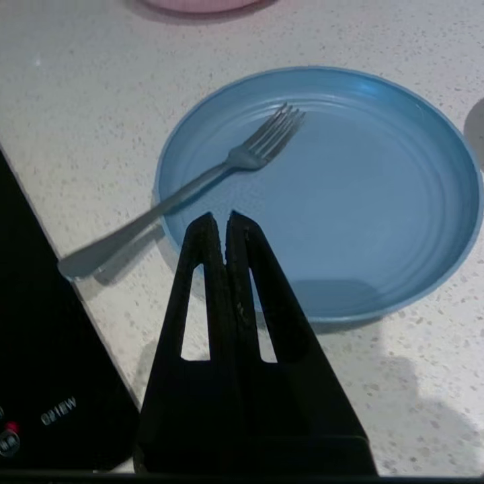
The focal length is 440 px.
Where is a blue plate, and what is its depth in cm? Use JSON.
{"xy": [353, 222], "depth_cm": 27.3}
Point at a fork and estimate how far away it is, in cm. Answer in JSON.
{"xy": [185, 195], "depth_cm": 28.8}
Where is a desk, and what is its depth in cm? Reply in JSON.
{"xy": [98, 88], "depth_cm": 36.5}
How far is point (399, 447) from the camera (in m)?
0.219
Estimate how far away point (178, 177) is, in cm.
30.0
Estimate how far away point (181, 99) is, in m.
0.353
